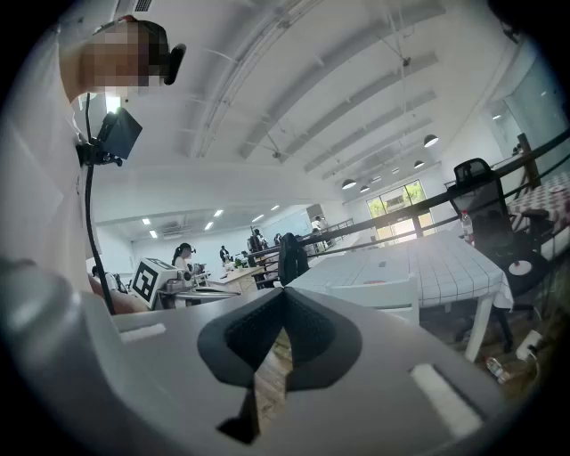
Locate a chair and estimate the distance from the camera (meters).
(383, 295), 0.4 m
